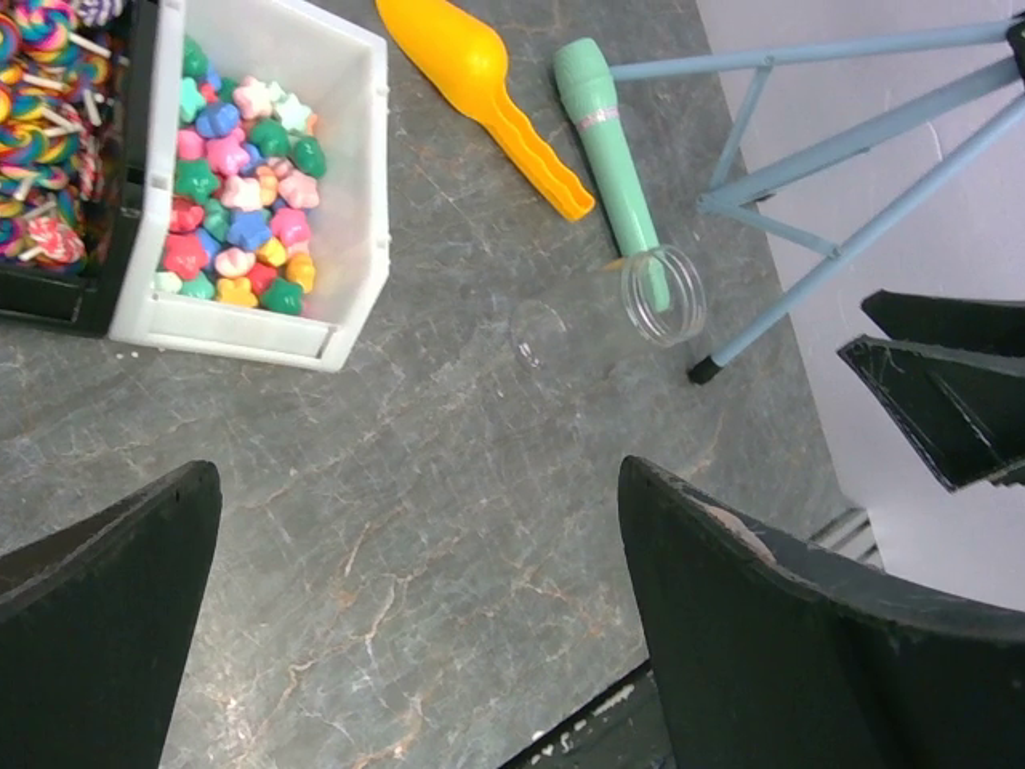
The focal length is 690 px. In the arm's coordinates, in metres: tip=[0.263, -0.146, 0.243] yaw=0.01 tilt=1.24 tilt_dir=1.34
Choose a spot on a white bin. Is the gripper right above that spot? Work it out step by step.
White bin: pixel (284, 40)
Where the gripper would land: (146, 537)
Gap right in the image ≈ 0.030 m
Gap up in the image ≈ 0.256 m
Image right, in the arm's axes = (cos(yaw), sin(yaw)) = (cos(0.01), sin(0.01)) = (1.000, 0.010)
Image up, in the arm's axes = (-sin(yaw), cos(yaw)) = (-0.010, 1.000)
Move = gap right · image right + gap up · image up = 0.030 · (1.000, 0.010) + 0.256 · (-0.010, 1.000) = (0.027, 0.256) m
Goal = tip + move = (0.263, -0.146) + (0.027, 0.256) = (0.290, 0.110) m
Length of the move = √(0.027² + 0.256²) = 0.257 m
Lined up (within 0.02 m)? 0.257 ≥ 0.02, so no
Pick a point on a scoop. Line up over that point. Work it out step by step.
Scoop: pixel (454, 47)
Where the gripper would land: (146, 537)
Gap right in the image ≈ 0.164 m
Gap up in the image ≈ 0.339 m
Image right, in the arm's axes = (cos(yaw), sin(yaw)) = (cos(0.01), sin(0.01)) = (1.000, 0.010)
Image up, in the arm's axes = (-sin(yaw), cos(yaw)) = (-0.010, 1.000)
Move = gap right · image right + gap up · image up = 0.164 · (1.000, 0.010) + 0.339 · (-0.010, 1.000) = (0.161, 0.341) m
Goal = tip + move = (0.263, -0.146) + (0.161, 0.341) = (0.424, 0.195) m
Length of the move = √(0.161² + 0.341²) = 0.377 m
Lined up to begin with (within 0.02 m)? 0.377 ≥ 0.02, so no
